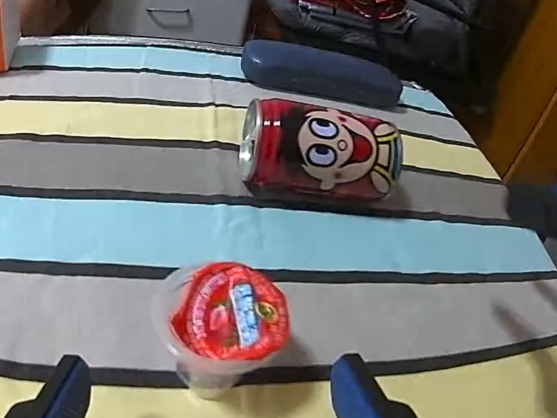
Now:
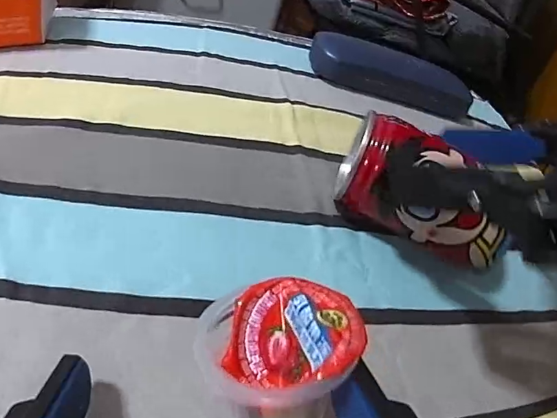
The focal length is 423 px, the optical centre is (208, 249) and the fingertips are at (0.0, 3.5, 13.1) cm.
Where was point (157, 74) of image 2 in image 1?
[101, 91]
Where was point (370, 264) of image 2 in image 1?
[268, 233]
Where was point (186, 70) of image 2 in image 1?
[126, 85]
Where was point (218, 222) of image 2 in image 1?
[136, 205]
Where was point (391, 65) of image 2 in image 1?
[318, 64]
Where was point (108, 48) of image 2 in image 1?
[61, 71]
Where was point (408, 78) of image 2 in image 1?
[334, 74]
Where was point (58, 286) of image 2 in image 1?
[5, 258]
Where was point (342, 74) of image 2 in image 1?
[269, 77]
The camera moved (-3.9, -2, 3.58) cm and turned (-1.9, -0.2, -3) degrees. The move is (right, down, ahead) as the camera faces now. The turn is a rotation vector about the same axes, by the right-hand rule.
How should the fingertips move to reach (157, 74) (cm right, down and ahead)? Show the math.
In image 1: (101, 91)
Lens distortion: too large to triangulate
Estimated depth ≈ 24.5 cm
Right of the camera ≈ -3.2 cm
Down from the camera ≈ -10.8 cm
From the fingertips = (right, down, depth) − fingertips = (-3.2, -10.8, 24.5) − (0.0, 3.5, 13.1) = (-3.2, -14.3, 11.4) cm
Between the fingers? no
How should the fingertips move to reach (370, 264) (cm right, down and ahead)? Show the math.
In image 1: (268, 233)
Lens distortion: too large to triangulate
Estimated depth ≈ 17.7 cm
Right of the camera ≈ 7.2 cm
Down from the camera ≈ 0.7 cm
From the fingertips = (right, down, depth) − fingertips = (7.2, 0.7, 17.7) − (0.0, 3.5, 13.1) = (7.2, -2.8, 4.6) cm
Between the fingers? no
